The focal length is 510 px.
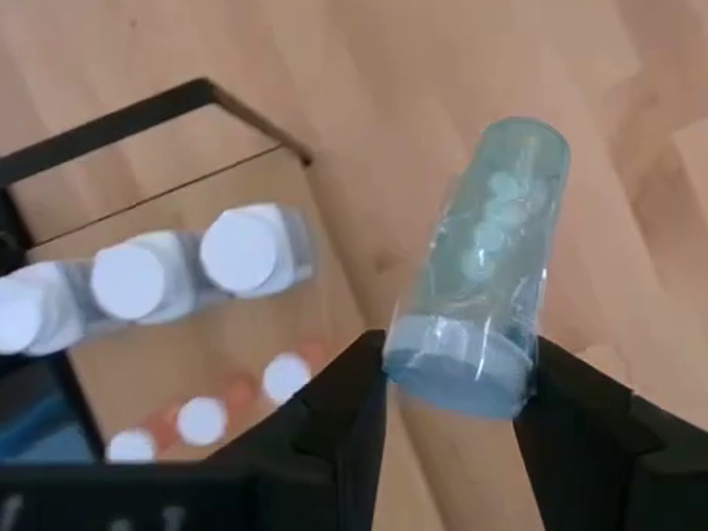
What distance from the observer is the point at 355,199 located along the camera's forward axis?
38.2 centimetres

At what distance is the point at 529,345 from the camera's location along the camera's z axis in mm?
89

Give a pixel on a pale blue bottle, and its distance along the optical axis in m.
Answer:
(474,266), 0.093 m

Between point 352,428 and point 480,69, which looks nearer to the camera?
point 352,428

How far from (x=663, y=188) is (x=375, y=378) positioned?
351 mm

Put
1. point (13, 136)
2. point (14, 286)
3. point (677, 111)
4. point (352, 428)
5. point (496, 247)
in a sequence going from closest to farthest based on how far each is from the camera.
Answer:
1. point (352, 428)
2. point (496, 247)
3. point (14, 286)
4. point (677, 111)
5. point (13, 136)

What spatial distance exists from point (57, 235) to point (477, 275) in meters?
0.419

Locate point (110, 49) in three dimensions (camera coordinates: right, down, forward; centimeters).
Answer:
(-18.4, -16.5, 40.6)

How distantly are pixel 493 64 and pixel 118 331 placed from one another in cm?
32.4

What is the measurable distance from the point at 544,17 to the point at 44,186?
401 millimetres

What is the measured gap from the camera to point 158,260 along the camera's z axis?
0.271 meters

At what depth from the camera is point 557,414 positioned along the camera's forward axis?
80 millimetres

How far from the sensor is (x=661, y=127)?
34.2 centimetres

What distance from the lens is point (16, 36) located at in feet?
1.373

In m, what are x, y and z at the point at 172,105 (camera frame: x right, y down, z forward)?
(-0.071, -0.064, 0.211)

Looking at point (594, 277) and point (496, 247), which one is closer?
point (496, 247)

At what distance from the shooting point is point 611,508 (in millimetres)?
64

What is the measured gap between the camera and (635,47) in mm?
342
